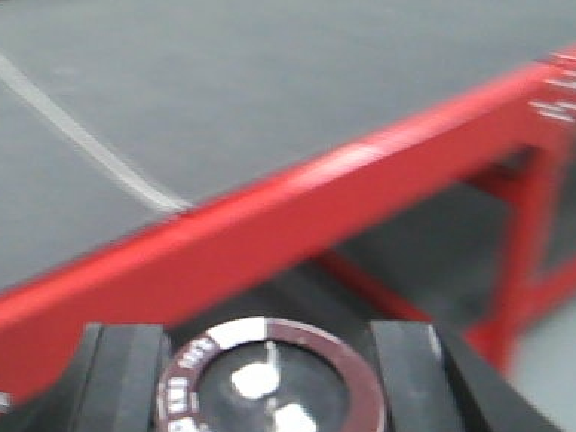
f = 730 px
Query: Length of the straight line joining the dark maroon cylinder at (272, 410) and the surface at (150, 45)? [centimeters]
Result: Roughly 109 cm.
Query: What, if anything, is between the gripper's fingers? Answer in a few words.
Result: A round, maroon-rimmed object
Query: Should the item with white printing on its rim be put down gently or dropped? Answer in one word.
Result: Gently
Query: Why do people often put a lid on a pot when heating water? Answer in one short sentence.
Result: A lid traps heat so the water boils sooner.
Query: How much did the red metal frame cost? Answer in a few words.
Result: Can't tell from the photo
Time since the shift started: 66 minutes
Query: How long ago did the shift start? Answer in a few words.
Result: 66 minutes ago
